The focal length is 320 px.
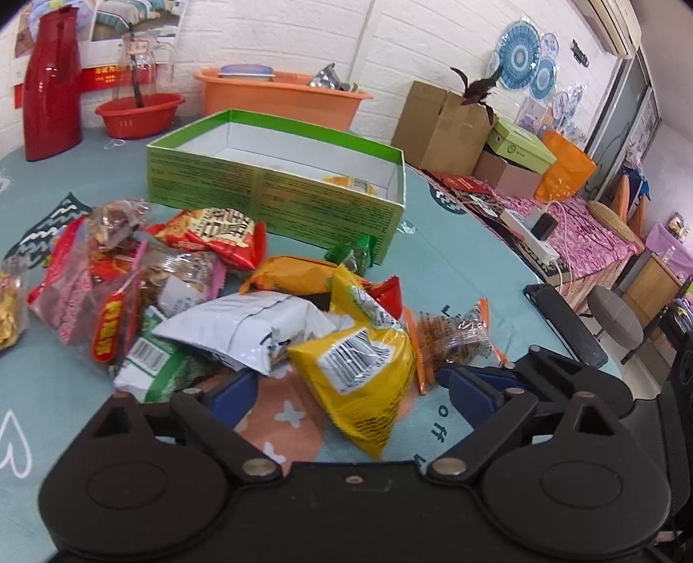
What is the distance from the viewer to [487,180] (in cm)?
95.2

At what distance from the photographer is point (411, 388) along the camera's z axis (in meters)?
0.225

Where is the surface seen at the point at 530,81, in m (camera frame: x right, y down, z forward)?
(0.728, -0.892, 0.965)

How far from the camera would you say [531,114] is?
111.3 cm

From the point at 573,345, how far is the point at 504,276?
5.06 inches

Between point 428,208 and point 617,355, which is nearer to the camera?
point 428,208

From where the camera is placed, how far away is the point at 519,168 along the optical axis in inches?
35.91

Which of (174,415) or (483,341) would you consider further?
(483,341)

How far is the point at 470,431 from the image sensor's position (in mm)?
211

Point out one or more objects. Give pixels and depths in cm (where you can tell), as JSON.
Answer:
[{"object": "orange tub", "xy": [277, 99], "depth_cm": 43.8}, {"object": "teal table", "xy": [455, 268], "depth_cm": 36.5}, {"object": "red flask", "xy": [52, 82]}, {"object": "yellow bag", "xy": [364, 368], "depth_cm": 16.2}]

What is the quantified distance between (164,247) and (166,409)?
15.2 centimetres

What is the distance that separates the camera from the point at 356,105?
0.525m

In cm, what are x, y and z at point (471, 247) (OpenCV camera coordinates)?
(16.0, -6.7, 41.7)

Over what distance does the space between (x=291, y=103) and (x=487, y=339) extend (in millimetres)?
463

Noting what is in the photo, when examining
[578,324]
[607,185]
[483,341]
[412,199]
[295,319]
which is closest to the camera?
[295,319]

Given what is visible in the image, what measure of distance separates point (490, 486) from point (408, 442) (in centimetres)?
15.5

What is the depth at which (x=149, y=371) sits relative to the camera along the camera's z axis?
14.5cm

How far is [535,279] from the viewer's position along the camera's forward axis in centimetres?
41.0
